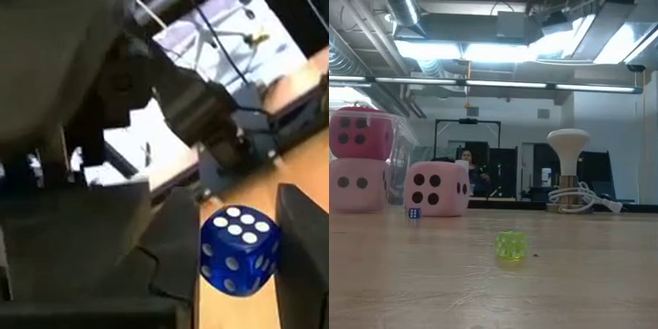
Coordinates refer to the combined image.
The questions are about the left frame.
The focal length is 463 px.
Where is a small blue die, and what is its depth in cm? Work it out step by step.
Position in the image: (238, 251)
Opposite edges: (238, 296), (242, 206)
Apparent span = sqrt((242 - 238)^2 + (296 - 206)^2) = 90 px
Physical span ≈ 1.8 cm
Distance = focal length * physical span / apparent span = 463 * 1.8 / 90 = 9.3 cm
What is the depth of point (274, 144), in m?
0.662
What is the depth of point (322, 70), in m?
0.739
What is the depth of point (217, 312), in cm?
53.6
